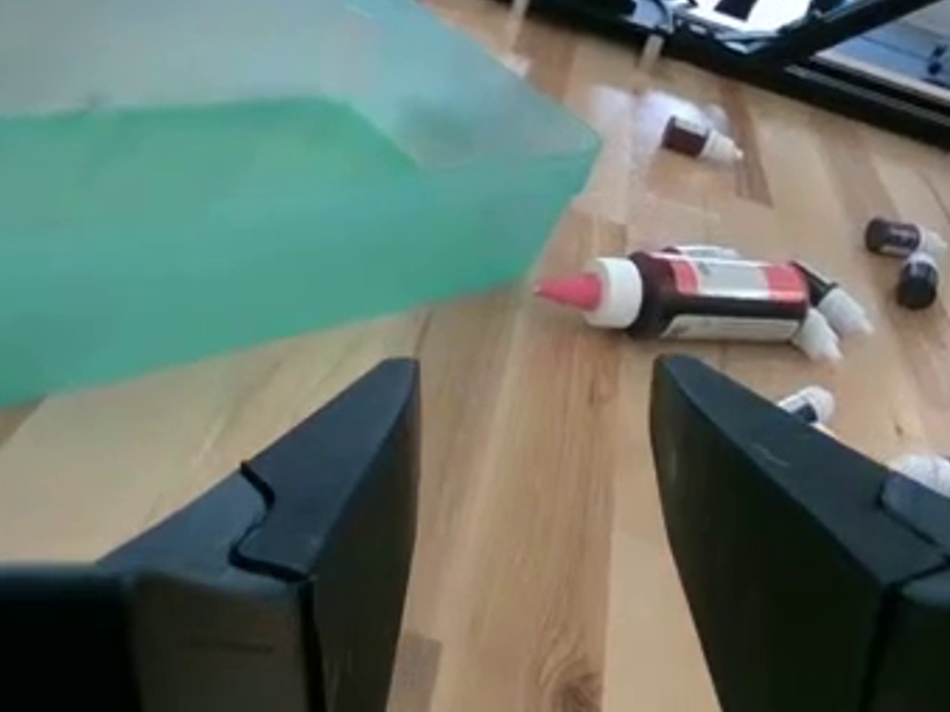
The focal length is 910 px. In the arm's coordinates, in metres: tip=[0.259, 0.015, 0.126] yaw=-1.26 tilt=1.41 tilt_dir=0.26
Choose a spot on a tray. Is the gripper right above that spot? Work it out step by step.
Tray: pixel (175, 178)
Where the gripper would land: below the image
Gap right in the image ≈ -0.102 m
Gap up in the image ≈ 0.265 m
Image right, in the arm's axes = (cos(yaw), sin(yaw)) = (cos(-1.26), sin(-1.26)) = (0.306, -0.952)
Image up, in the arm's axes = (-sin(yaw), cos(yaw)) = (0.952, 0.306)
Move = gap right × image right + gap up × image up = -0.102 × (0.306, -0.952) + 0.265 × (0.952, 0.306) = (0.221, 0.178) m
Target = tip + move = (0.259, 0.015) + (0.221, 0.178) = (0.480, 0.193) m
Length of the move = √(0.221² + 0.178²) = 0.284 m
Lined up (within 0.02 m)? 0.284 ≥ 0.02, so no
